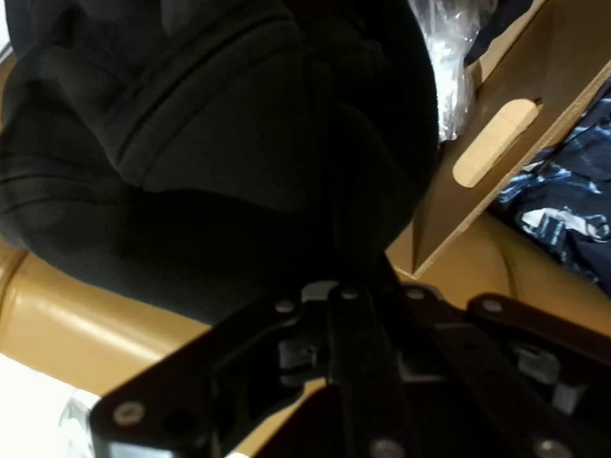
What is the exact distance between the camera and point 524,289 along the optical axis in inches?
28.42

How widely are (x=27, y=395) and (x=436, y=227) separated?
72.0 centimetres

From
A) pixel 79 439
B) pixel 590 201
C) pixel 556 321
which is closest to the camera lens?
pixel 79 439

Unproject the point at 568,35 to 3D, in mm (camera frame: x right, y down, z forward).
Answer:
(231, -171, 432)

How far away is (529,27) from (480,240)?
1.063 feet

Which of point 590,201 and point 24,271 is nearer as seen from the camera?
point 24,271

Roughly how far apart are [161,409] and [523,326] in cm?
8.5

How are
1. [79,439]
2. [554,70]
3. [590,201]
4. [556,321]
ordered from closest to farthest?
1. [79,439]
2. [556,321]
3. [554,70]
4. [590,201]

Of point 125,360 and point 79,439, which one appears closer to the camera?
point 79,439

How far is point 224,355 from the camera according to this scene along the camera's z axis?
0.099 metres

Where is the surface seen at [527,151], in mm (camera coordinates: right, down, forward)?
(193, -68, 425)

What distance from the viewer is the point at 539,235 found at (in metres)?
0.777

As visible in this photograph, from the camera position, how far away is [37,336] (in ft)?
1.510

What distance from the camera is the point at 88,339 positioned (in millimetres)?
454

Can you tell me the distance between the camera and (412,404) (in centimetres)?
9.0

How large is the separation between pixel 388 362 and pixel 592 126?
2.338 feet

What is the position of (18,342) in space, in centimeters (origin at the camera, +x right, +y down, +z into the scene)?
(-30.0, 11.9, 46.9)

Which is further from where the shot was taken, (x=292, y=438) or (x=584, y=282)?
(x=584, y=282)

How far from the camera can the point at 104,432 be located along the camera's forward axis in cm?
7.7

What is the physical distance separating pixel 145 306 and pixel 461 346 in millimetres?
412

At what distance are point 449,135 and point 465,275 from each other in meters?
0.205

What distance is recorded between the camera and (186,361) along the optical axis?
0.097 metres

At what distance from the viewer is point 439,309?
124mm
